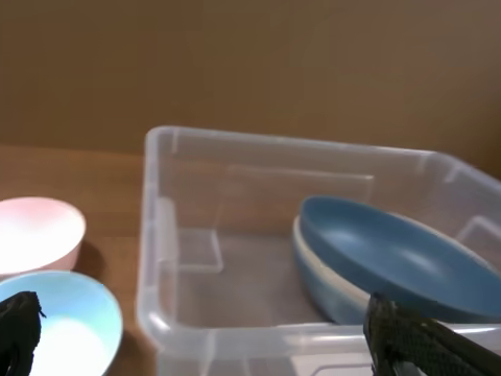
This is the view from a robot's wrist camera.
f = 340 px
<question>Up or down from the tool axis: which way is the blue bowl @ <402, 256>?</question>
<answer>down</answer>
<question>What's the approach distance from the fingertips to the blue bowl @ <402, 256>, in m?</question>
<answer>0.252</answer>
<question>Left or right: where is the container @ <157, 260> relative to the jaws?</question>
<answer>left</answer>
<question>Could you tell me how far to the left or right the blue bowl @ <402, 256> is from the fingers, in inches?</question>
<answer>right by 9.2</answer>
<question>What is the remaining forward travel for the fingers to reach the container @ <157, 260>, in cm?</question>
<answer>7.9</answer>
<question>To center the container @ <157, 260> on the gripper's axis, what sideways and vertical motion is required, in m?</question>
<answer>left by 0.025; down by 0.045</answer>
